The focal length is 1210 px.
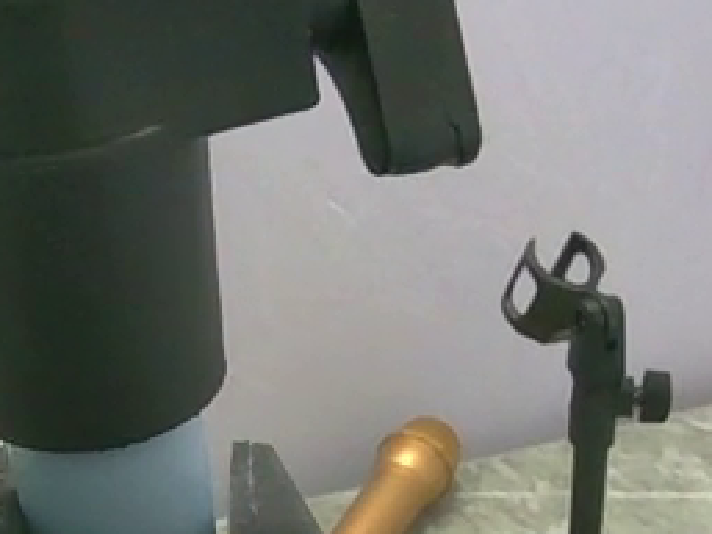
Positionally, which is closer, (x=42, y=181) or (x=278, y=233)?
(x=42, y=181)

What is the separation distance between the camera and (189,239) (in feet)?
0.313

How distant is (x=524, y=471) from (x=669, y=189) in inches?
8.13

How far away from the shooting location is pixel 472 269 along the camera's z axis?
30.81 inches

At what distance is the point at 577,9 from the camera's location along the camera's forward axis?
0.740m

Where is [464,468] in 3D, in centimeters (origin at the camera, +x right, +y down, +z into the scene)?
(6.6, 12.9, 77.8)

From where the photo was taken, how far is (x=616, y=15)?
0.752m

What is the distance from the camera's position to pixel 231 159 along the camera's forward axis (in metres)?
0.693

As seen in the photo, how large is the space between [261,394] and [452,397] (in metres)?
0.135

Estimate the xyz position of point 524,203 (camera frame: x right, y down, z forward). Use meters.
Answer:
(0.102, -0.039, 0.778)

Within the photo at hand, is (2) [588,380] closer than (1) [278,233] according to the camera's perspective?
Yes

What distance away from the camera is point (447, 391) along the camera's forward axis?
810mm

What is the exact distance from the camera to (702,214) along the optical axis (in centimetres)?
83.3

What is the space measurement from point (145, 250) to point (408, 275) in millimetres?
676

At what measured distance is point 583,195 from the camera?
79.2 centimetres

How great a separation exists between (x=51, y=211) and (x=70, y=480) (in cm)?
2.8

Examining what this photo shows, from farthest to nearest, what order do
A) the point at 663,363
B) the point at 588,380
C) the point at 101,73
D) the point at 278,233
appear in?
1. the point at 663,363
2. the point at 278,233
3. the point at 588,380
4. the point at 101,73

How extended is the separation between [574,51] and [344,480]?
1.014 ft

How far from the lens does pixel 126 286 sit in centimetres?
9.3

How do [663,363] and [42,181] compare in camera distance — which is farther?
[663,363]

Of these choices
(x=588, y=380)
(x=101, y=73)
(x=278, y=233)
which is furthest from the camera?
(x=278, y=233)

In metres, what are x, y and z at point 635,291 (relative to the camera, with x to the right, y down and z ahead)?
(0.183, 0.018, 0.837)

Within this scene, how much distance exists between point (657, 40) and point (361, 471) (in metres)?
0.330
